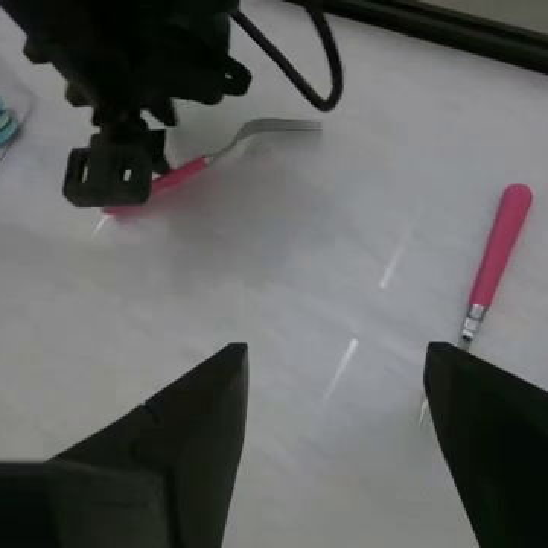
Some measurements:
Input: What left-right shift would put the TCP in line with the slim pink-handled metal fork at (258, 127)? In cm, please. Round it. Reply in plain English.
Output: To line the gripper up with the slim pink-handled metal fork at (258, 127), it needs to move 4 cm left.
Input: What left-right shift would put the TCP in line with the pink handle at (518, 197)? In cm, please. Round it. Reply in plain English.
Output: To line the gripper up with the pink handle at (518, 197), it needs to move 15 cm right.
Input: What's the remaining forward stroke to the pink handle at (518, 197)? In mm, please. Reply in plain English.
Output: The approach depth from the fingertips to the pink handle at (518, 197) is about 244 mm.
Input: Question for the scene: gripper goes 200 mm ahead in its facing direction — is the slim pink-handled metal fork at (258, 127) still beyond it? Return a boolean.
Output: true
